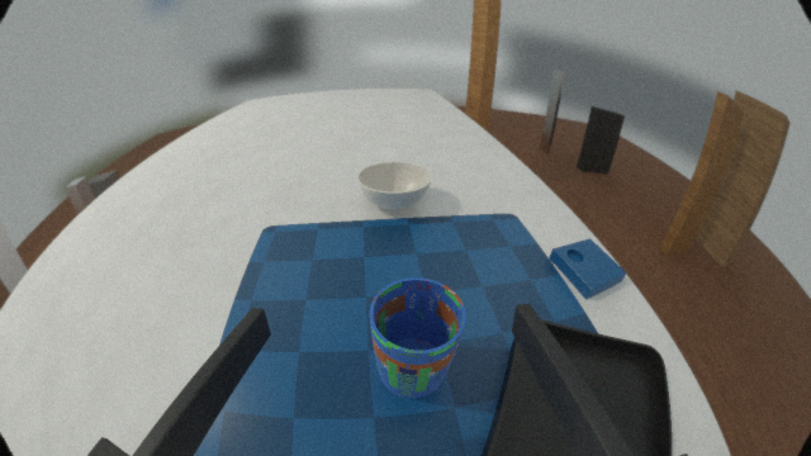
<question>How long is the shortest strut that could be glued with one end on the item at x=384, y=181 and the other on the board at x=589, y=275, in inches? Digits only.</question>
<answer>6.5</answer>
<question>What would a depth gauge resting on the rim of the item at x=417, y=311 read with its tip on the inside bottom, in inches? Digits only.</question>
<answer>2.5</answer>
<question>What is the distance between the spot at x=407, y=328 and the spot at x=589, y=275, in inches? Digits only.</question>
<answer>7.8</answer>
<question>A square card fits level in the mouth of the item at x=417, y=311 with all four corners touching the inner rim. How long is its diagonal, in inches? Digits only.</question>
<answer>1.9</answer>
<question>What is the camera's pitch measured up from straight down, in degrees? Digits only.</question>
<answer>55</answer>
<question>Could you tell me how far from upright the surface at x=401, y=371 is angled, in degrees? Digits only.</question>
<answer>1</answer>
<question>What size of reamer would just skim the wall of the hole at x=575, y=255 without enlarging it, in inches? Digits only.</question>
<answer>0.8</answer>
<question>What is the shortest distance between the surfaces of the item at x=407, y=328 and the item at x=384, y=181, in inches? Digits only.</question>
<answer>6.5</answer>
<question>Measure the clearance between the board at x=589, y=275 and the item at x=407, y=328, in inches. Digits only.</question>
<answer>6.3</answer>
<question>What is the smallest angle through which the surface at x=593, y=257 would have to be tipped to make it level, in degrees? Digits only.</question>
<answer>0</answer>
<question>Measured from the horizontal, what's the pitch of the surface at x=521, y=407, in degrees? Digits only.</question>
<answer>0</answer>
